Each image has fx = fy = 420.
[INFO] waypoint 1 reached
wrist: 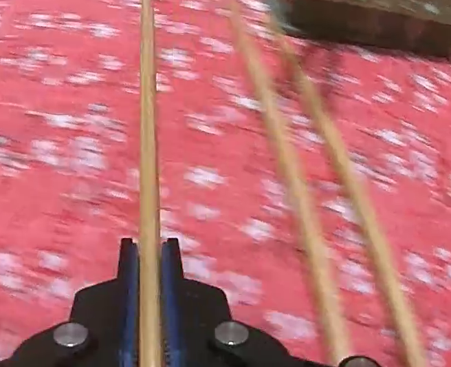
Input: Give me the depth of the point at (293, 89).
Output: ~19.0 centimetres.
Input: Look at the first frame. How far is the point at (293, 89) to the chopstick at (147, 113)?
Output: ~7.1 centimetres.
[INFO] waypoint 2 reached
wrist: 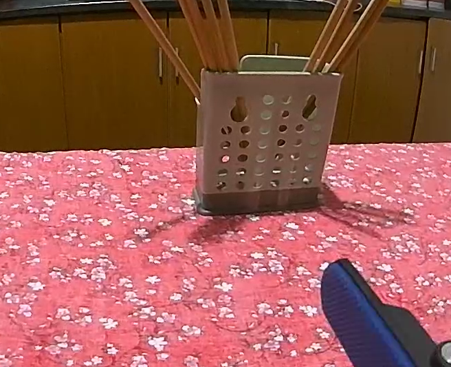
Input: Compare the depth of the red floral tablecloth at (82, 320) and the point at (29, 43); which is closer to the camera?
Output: The red floral tablecloth at (82, 320).
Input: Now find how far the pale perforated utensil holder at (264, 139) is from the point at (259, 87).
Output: ~5.2 centimetres.
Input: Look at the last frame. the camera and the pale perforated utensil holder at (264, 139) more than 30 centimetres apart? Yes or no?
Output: Yes.
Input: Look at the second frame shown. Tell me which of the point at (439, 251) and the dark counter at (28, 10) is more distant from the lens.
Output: The dark counter at (28, 10).
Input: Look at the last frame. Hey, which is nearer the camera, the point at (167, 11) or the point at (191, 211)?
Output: The point at (191, 211).
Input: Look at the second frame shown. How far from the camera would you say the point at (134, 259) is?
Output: ~34.4 centimetres.
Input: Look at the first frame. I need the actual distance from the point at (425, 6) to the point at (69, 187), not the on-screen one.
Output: ~21.4 centimetres.
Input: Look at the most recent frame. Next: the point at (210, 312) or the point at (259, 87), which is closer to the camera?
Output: The point at (210, 312).
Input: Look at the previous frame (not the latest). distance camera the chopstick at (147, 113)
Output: ~15.8 centimetres.
